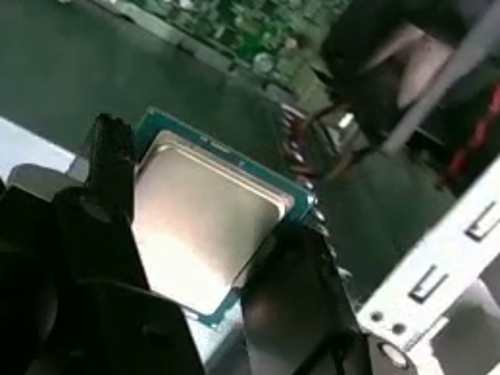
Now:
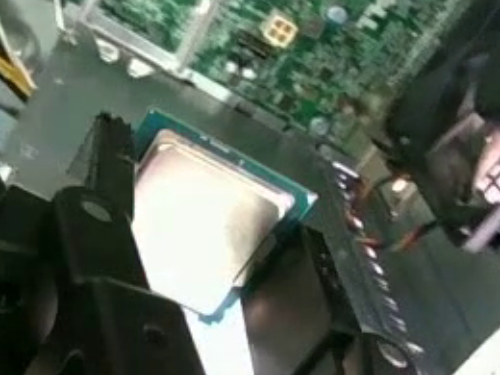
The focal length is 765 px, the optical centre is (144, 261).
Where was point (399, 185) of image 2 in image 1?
[344, 121]
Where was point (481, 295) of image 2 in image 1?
[414, 216]
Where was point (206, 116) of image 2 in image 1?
[148, 55]
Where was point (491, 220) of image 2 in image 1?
[411, 118]
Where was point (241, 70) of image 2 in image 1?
out of view
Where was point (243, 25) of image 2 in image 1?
out of view
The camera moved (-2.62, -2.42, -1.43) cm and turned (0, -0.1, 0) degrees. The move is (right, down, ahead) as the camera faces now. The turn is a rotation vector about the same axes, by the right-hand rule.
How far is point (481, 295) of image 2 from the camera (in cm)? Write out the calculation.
Match in image 1: (414, 216)
Lens distortion: small
Corrected for the turn = (414, 216) rotated by (0, 0.1, 0) degrees = (416, 216)
Shift in y = 216 - 295 = -79 px
Pixels from centre = 216 - 261 = -45 px
Depth = (focal length * move down - pixels from centre * move ahead) / shift = (765 * (-2.42) - (-45) * (-1.43)) / (-79) = (-1851.3 - 64.35) / (-79) = -1915.65 / (-79) = 24.2 cm
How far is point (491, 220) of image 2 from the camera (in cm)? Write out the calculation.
Match in image 1: (411, 118)
Lens distortion: small
Corrected for the turn = (411, 118) rotated by (0, 0.1, 0) degrees = (412, 118)
Shift in y = 118 - 220 = -102 px
Pixels from centre = 118 - 261 = -143 px
Depth = (focal length * move down - pixels from centre * move ahead) / shift = (765 * (-2.42) - (-143) * (-1.43)) / (-102) = (-1851.3 - 204.49) / (-102) = -2055.79 / (-102) = 20.2 cm
